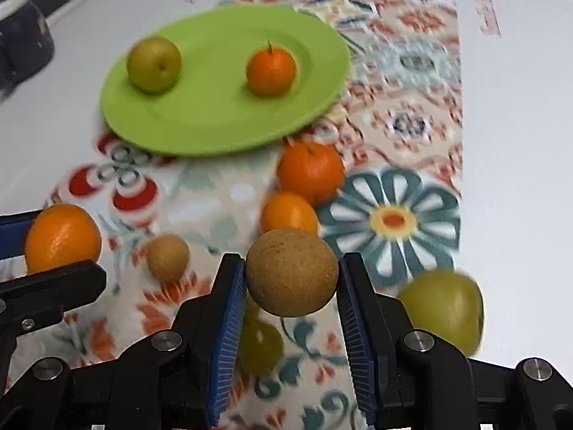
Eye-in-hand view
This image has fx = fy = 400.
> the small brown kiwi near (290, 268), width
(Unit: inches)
~1.0 inches.
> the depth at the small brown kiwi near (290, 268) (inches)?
~4.1 inches.
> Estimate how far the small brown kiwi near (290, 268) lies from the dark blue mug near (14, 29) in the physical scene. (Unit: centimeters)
~43.9 centimeters.
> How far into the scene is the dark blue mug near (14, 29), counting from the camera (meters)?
~0.360 meters.
